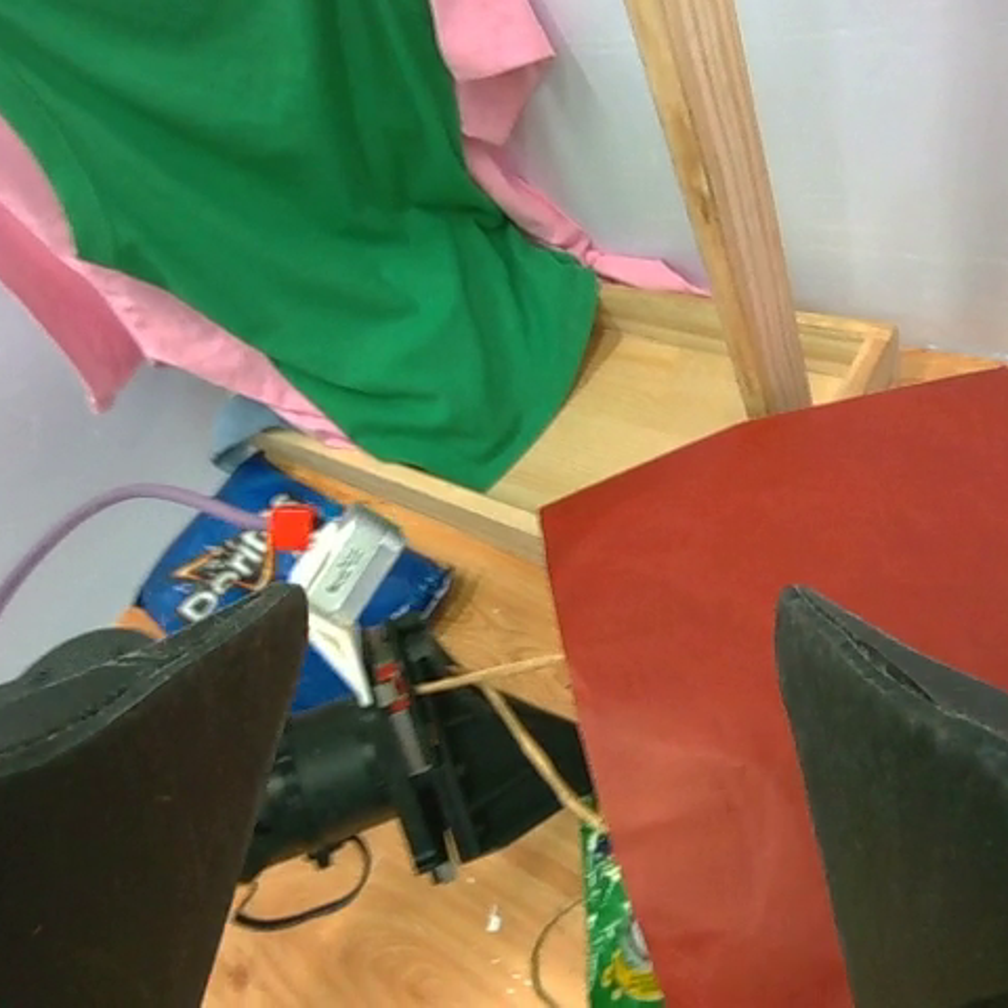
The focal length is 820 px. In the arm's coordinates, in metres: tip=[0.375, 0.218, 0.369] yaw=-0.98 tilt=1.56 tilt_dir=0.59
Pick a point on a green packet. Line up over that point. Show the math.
Green packet: pixel (622, 977)
Spot straight below the gripper: (725, 871)
Gap right in the image: about -0.059 m
Gap up in the image: about -0.018 m
Image right, in the arm's axes = (cos(yaw), sin(yaw)) = (cos(-0.98), sin(-0.98)) = (0.557, -0.830)
Image up, in the arm's axes = (-sin(yaw), cos(yaw)) = (0.830, 0.557)
Move = gap right * image right + gap up * image up = -0.059 * (0.557, -0.830) + (-0.018) * (0.830, 0.557) = (-0.048, 0.039) m
New position = tip + move = (0.375, 0.218) + (-0.048, 0.039) = (0.327, 0.257) m
Distance to move = sqrt((-0.048)^2 + 0.039^2) = 0.062 m
Lined up before the move (within 0.02 m)? 0.062 >= 0.02, so no
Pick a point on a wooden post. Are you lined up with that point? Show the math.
Wooden post: pixel (691, 47)
Spot straight below the gripper: (725, 871)
Gap right in the image: about 0.050 m (measured parallel to the ground, though from here the point appears left of the landing spot)
Gap up in the image: about 0.251 m
Image right, in the arm's axes = (cos(yaw), sin(yaw)) = (cos(-0.98), sin(-0.98)) = (0.557, -0.830)
Image up, in the arm's axes = (-sin(yaw), cos(yaw)) = (0.830, 0.557)
Move = gap right * image right + gap up * image up = 0.050 * (0.557, -0.830) + 0.251 * (0.830, 0.557) = (0.236, 0.098) m
New position = tip + move = (0.375, 0.218) + (0.236, 0.098) = (0.611, 0.316) m
Distance to move = sqrt(0.236^2 + 0.098^2) = 0.256 m
Lined up (within 0.02 m)? 0.256 >= 0.02, so no
